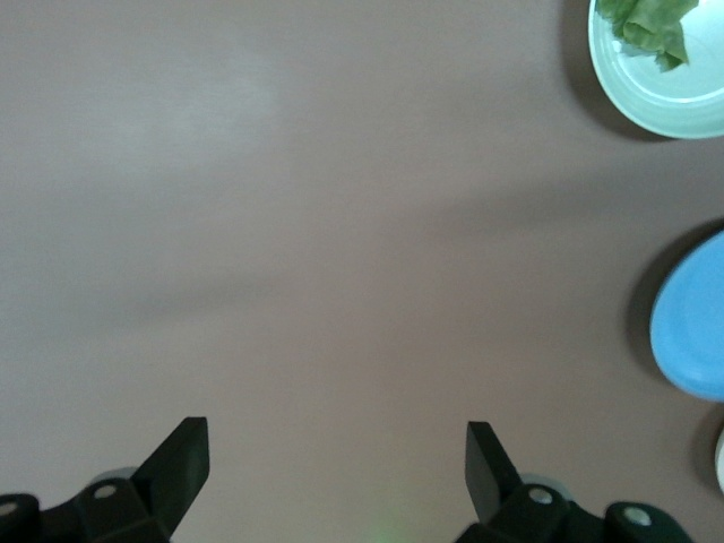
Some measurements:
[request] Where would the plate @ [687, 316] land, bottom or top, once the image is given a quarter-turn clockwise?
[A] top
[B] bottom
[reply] B
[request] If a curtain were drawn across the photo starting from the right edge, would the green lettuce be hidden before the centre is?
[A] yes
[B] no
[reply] A
